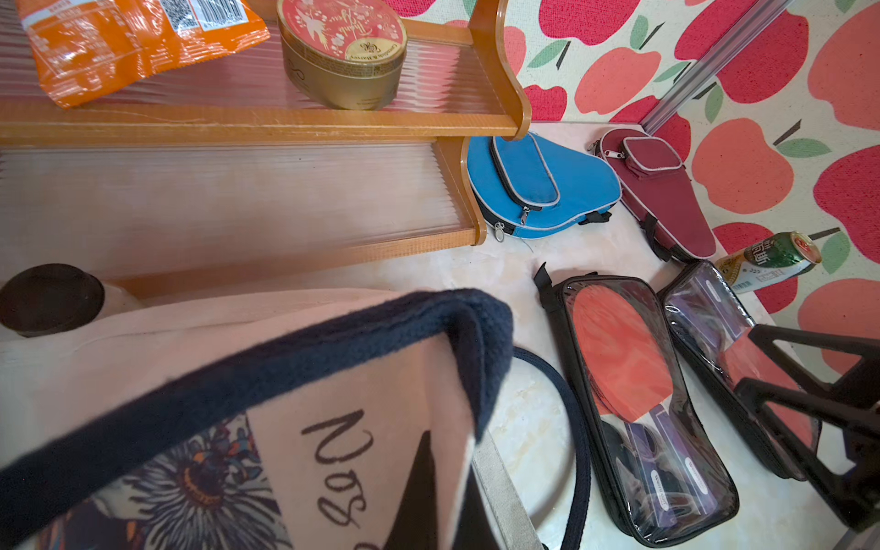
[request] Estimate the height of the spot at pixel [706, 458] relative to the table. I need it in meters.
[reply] 0.031m
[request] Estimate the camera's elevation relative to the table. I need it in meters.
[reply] 0.335m
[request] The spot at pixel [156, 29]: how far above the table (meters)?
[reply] 0.180m
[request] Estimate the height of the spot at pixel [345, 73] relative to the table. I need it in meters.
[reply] 0.180m
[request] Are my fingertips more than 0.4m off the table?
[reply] no
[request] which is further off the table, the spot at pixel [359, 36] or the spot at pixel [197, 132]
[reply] the spot at pixel [359, 36]
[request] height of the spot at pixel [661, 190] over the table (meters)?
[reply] 0.033m
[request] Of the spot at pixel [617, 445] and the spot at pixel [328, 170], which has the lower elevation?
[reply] the spot at pixel [328, 170]
